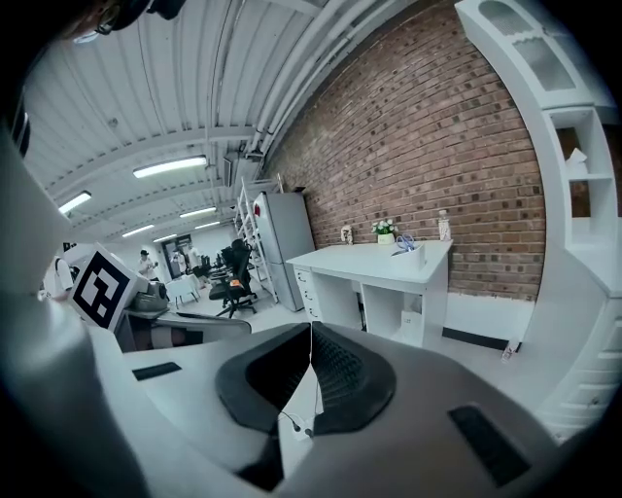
depth of the spot at pixel x=263, y=152: 7.1ft
deeper of the spot at pixel x=266, y=240 and the spot at pixel x=343, y=175: the spot at pixel x=266, y=240
estimated depth of the spot at pixel x=251, y=131: 6.2ft
the spot at pixel x=263, y=307 compared to the spot at pixel x=270, y=231, nearer: the spot at pixel x=270, y=231
the spot at pixel x=189, y=288 camera distance: 9.4ft
Euclidean distance the spot at pixel x=263, y=307 to the spot at pixel x=263, y=152: 8.4ft
